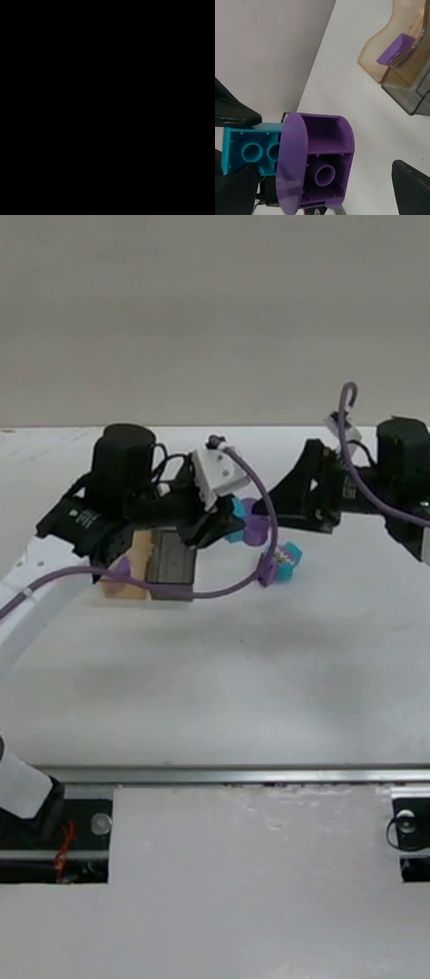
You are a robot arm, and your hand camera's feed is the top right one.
> Sighting down the gripper, is the teal lego at (248, 153) within 1 in of that line? Yes or no?
No
> What is the lateral distance, with direction, from the gripper tips to the purple lego at (317, 163)?
Left by 0.2 in
> how far do I still have to push forward to be even with the teal lego at (248, 153)
0.3 in
